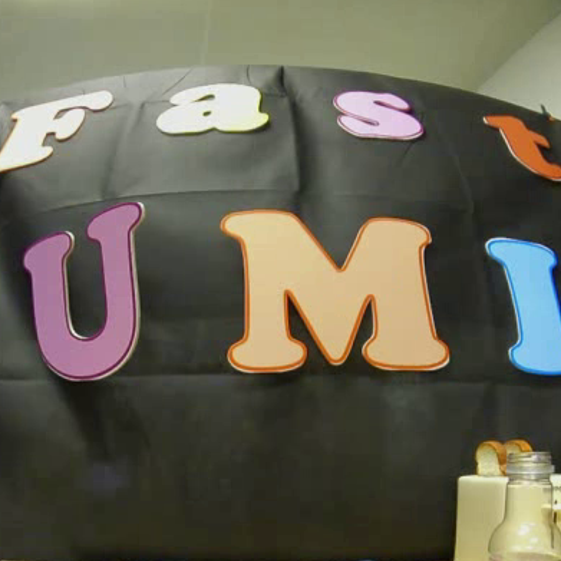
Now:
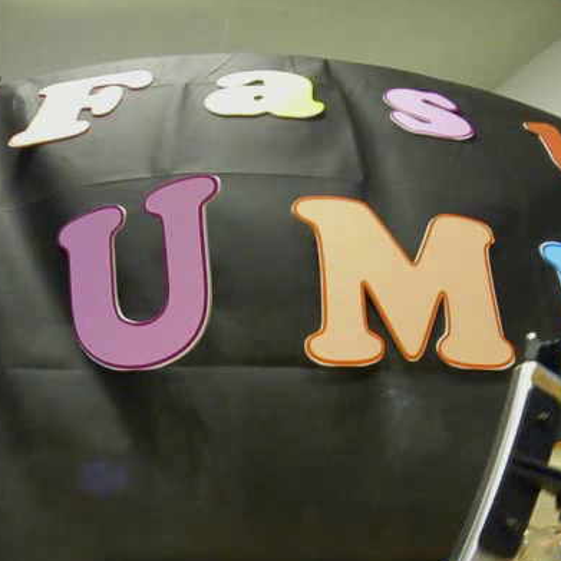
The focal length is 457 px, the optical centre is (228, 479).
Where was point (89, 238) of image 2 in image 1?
[46, 261]
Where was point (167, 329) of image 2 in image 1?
[106, 343]
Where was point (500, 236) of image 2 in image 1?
[438, 236]
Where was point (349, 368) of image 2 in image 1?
[271, 373]
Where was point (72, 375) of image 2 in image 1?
[35, 384]
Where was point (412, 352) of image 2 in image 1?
[336, 356]
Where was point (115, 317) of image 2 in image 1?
[67, 333]
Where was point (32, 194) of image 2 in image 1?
[2, 218]
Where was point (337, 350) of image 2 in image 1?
[258, 358]
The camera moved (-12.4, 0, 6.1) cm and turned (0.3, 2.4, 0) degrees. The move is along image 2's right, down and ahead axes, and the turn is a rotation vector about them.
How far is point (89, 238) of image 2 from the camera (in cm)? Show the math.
In image 1: (46, 261)
Lens distortion: too large to triangulate
Depth by eye ≈ 59.4 cm
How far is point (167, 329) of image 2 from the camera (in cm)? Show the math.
In image 1: (106, 343)
Lens distortion: too large to triangulate
Depth by eye ≈ 57.2 cm
